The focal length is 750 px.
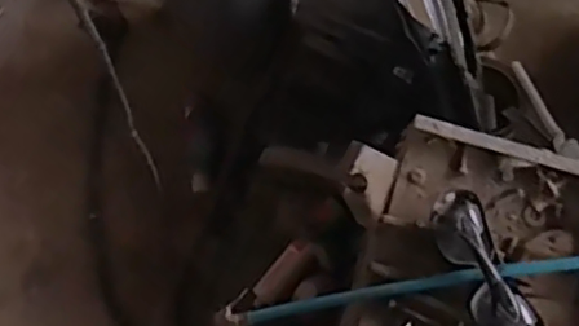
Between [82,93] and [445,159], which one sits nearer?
[445,159]

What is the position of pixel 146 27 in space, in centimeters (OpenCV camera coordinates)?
(-28.3, -26.9, 148.7)

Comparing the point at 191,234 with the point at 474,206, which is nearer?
the point at 474,206

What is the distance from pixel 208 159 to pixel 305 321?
394 mm

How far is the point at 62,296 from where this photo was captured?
1.42 metres

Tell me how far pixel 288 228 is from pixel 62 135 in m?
0.50

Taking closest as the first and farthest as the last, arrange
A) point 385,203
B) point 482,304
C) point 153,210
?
point 482,304 < point 385,203 < point 153,210

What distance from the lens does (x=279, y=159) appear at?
129.3cm

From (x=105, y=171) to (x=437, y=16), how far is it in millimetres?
699

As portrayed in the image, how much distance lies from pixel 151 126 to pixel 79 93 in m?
0.15

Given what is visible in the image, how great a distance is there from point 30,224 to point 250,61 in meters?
0.51

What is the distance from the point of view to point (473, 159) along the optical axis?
0.69 metres

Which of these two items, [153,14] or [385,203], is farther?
[153,14]

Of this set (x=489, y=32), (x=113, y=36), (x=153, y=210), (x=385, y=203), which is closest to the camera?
(x=385, y=203)

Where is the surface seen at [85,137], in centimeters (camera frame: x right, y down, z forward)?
(-38.7, -4.9, 144.7)

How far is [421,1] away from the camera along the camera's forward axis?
1.07 meters

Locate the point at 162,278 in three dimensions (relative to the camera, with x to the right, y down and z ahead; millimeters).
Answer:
(-221, 201, 1330)

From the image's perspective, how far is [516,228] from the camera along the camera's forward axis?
68.4 centimetres

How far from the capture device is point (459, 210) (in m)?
0.65

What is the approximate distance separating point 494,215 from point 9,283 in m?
1.04

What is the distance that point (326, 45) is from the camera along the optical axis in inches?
47.08

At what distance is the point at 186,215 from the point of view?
1.36m

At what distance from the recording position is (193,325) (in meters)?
1.25
